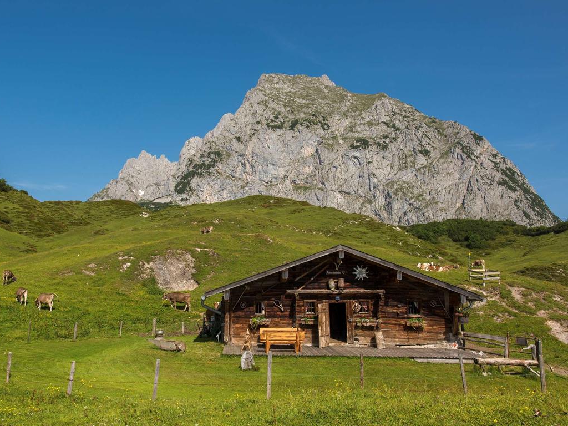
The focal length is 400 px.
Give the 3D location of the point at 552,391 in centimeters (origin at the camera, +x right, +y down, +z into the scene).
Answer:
(953, 639, 1532)

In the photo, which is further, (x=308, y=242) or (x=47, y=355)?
(x=308, y=242)

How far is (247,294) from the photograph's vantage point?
90.7 ft

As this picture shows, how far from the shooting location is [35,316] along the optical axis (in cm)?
3123

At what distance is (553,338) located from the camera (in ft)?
114

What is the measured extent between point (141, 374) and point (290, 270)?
12.0 meters

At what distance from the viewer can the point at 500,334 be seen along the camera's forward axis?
1390 inches

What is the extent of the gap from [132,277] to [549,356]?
4038 cm

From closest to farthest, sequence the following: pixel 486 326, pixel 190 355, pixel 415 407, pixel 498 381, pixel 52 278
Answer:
pixel 415 407 → pixel 498 381 → pixel 190 355 → pixel 486 326 → pixel 52 278

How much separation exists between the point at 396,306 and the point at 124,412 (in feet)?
65.0

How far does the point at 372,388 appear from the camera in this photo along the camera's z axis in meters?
16.6

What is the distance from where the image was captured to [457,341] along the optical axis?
91.1 feet

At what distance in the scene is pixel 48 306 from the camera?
1343 inches

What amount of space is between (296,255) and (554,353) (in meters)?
34.6

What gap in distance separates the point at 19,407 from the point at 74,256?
155 feet

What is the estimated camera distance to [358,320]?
27648mm

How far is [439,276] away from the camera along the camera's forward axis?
48201mm

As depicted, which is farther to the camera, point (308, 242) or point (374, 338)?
point (308, 242)

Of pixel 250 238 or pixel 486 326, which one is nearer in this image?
pixel 486 326

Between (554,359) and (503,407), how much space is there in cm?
2191

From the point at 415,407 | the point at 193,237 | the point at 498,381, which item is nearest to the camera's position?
the point at 415,407

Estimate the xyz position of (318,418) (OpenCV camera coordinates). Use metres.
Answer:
(0.99, 6.19, 12.21)

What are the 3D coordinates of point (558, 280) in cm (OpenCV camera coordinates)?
(5067, 1261, 7989)
